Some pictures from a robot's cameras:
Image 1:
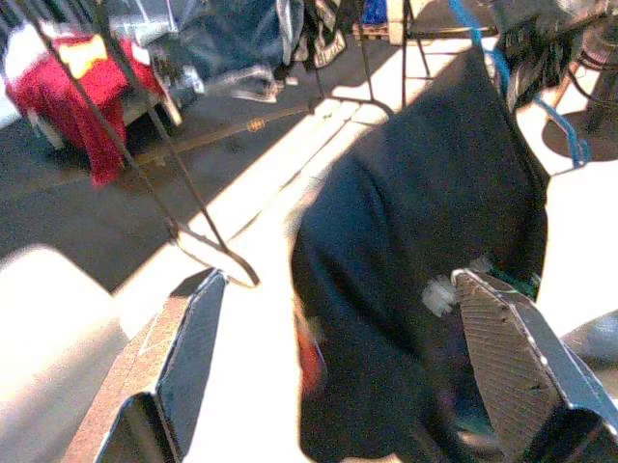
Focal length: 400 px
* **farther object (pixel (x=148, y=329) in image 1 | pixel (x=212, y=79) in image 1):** pixel (x=212, y=79) in image 1
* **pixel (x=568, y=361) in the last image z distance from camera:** 7.1 cm
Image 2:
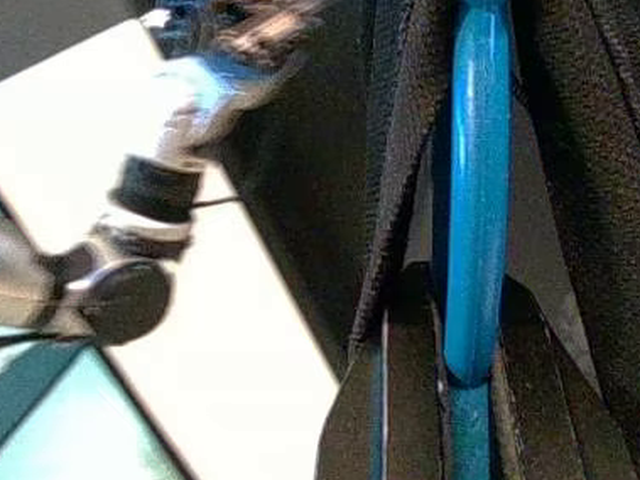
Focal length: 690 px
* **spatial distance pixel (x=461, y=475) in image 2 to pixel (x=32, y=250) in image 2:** 41.2 cm
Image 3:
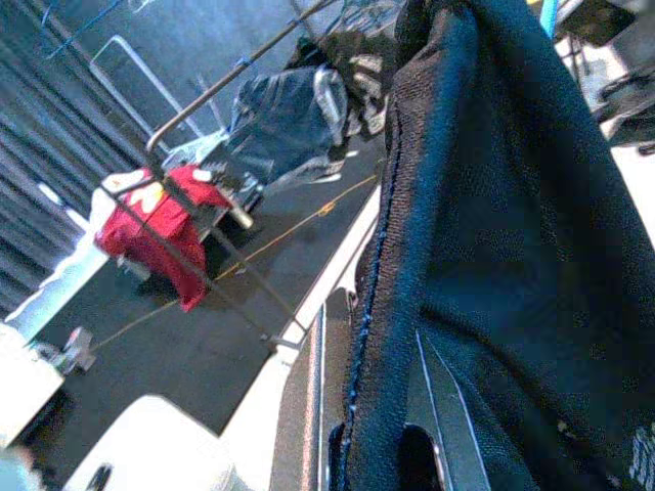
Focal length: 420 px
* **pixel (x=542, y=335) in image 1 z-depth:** 7.6 cm
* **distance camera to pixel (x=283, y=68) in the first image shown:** 119.9 cm
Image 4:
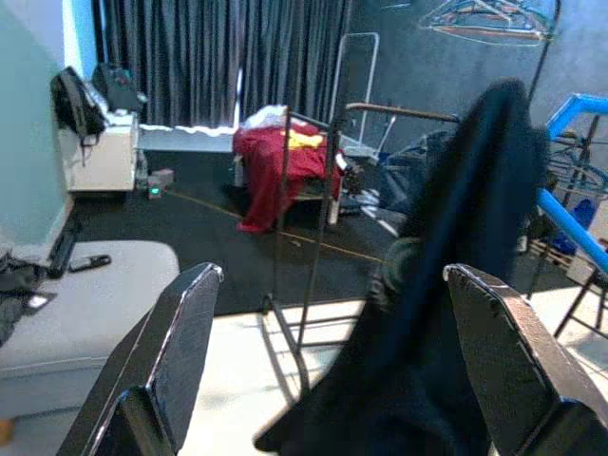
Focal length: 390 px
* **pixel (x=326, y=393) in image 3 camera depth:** 6.6 cm
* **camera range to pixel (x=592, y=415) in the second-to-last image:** 12.0 cm
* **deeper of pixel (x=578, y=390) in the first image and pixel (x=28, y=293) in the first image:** pixel (x=28, y=293) in the first image
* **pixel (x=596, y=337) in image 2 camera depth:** 8.6 cm
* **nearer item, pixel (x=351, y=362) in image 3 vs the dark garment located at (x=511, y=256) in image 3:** pixel (x=351, y=362) in image 3
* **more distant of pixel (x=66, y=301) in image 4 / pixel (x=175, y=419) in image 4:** pixel (x=66, y=301) in image 4
